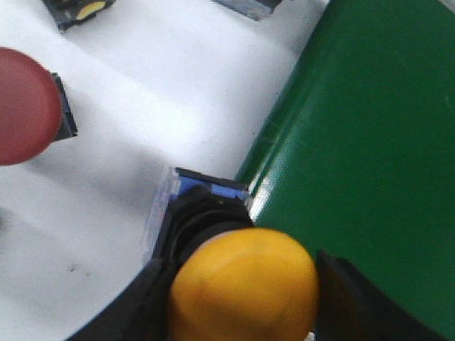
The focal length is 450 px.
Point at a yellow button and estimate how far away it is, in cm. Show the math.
Position in the image: (242, 308)
Opposite edges: (169, 303), (317, 303)
Span in pixels = 317 - 169 = 148 px
Actual span: about 3.7 cm
Depth = focal length * actual span / span in pixels = 450 * 3.7 / 148 = 11.2 cm
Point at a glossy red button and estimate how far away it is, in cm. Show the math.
Position in the image: (5, 104)
Opposite edges: (5, 48), (5, 164)
Span in pixels = 164 - 48 = 116 px
Actual span: about 3.7 cm
Depth = focal length * actual span / span in pixels = 450 * 3.7 / 116 = 14.4 cm
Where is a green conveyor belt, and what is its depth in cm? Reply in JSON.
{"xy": [394, 155], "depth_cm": 19.9}
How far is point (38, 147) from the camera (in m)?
0.151
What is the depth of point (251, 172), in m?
0.184
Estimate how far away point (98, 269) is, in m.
0.235
